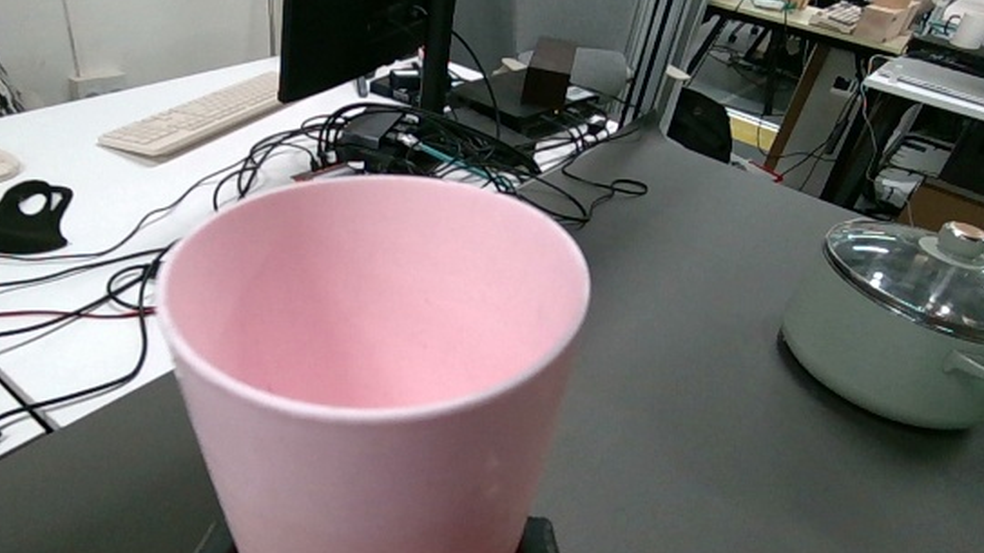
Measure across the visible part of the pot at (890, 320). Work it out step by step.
Actual size ≈ 22.3 cm
Edge pixels: (892, 223), (892, 417)
Size in the image = 417 - 223 = 194 px
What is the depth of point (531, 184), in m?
1.12
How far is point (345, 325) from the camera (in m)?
0.16
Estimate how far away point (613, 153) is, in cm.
126.6
